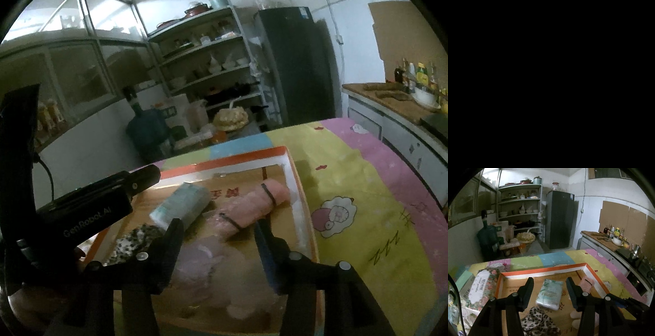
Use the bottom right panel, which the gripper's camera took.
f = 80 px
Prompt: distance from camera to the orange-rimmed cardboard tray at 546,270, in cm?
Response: about 24.3 cm

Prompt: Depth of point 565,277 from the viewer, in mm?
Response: about 252 mm

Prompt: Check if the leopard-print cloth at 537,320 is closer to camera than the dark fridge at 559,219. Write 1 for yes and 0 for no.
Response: 1

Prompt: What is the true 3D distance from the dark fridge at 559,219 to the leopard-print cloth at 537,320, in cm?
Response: about 184.5 cm

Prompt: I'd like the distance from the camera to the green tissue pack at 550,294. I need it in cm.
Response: about 16.7 cm

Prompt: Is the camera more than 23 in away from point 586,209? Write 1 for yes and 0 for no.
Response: 1

